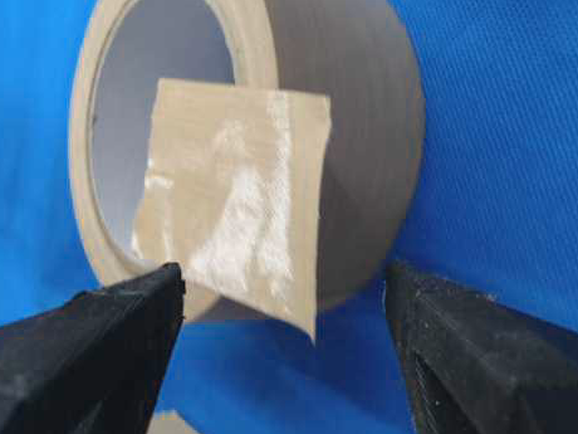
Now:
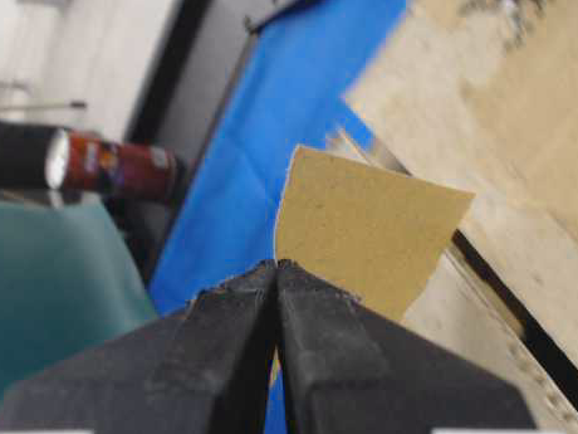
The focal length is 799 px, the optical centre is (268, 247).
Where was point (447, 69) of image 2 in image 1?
out of view
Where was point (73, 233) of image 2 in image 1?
out of view
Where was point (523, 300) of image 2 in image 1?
out of view
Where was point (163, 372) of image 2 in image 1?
on the gripper
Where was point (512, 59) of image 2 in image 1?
out of view
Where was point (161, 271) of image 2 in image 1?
out of view
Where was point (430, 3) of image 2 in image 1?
out of view
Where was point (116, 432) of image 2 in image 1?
on the gripper
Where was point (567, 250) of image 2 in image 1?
out of view
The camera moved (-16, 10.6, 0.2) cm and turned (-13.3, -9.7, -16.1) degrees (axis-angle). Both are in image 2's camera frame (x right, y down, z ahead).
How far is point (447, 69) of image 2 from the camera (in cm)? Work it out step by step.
Same point in image 1: out of view, so can't triangulate
Depth by eye ~ 25.2 cm
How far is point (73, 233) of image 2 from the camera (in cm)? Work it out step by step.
Same point in image 1: out of view, so can't triangulate
Depth by eye ~ 78.9 cm
